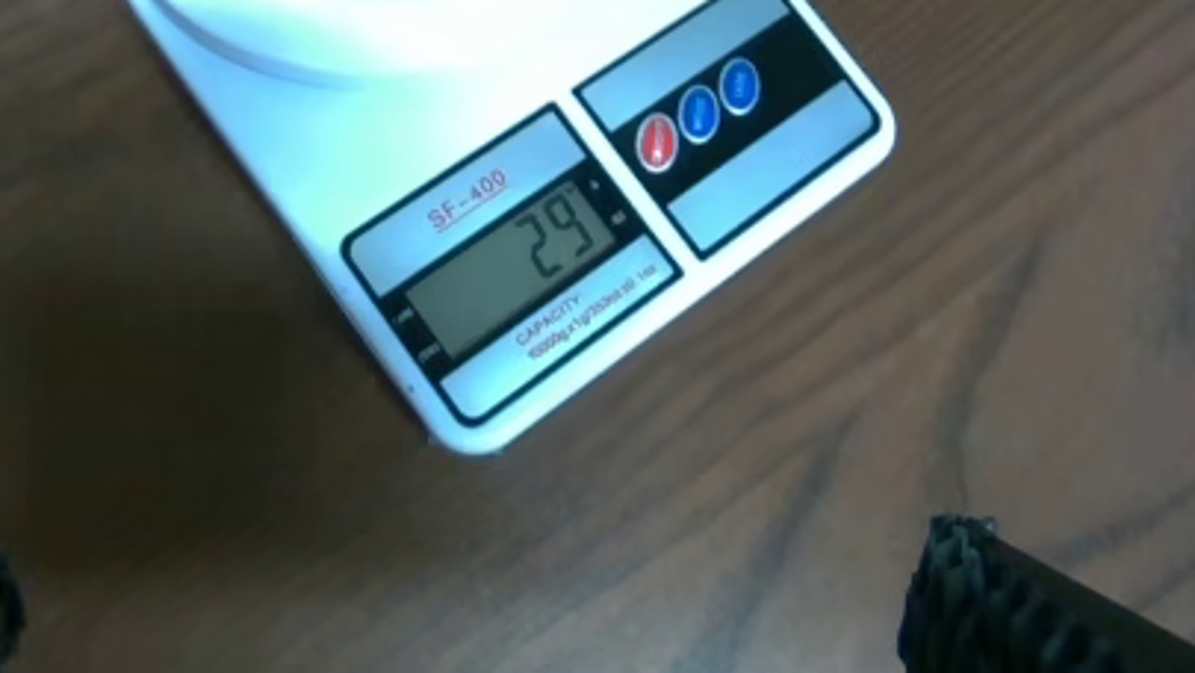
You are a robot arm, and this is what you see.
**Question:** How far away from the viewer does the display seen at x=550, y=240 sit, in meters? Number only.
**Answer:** 0.24

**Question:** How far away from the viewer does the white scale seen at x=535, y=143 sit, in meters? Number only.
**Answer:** 0.24

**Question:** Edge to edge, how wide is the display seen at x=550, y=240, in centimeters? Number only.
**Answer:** 2

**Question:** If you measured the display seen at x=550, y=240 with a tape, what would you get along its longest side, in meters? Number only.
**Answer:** 0.05

